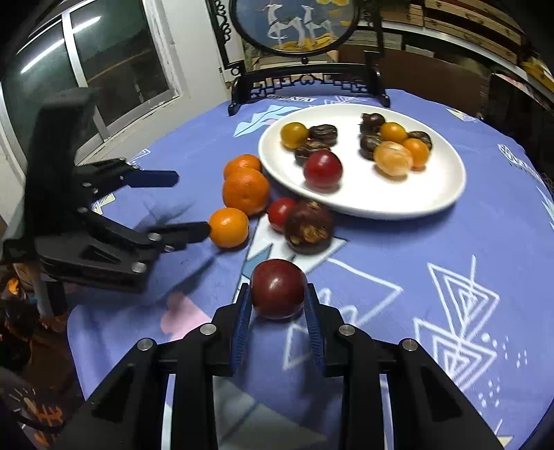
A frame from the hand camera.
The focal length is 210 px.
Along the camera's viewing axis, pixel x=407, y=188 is 19.4 cm out.
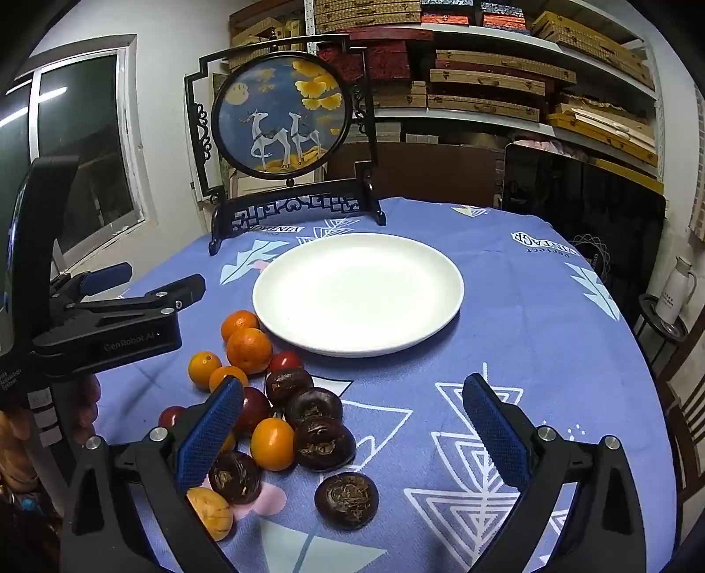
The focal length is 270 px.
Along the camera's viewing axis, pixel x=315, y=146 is 51.7 cm out.
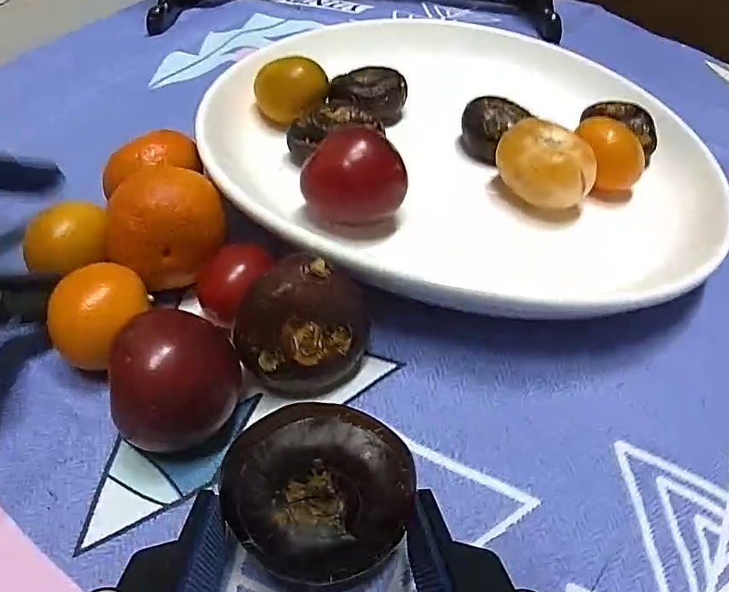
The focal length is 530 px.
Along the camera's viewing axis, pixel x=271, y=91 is 24.7 cm out.
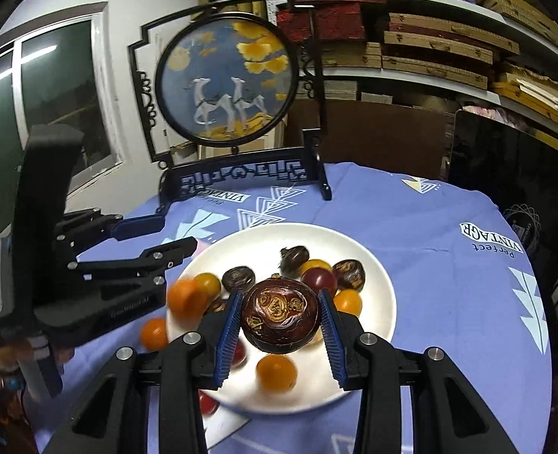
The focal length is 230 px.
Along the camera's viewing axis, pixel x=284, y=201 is 48.2 cm out.
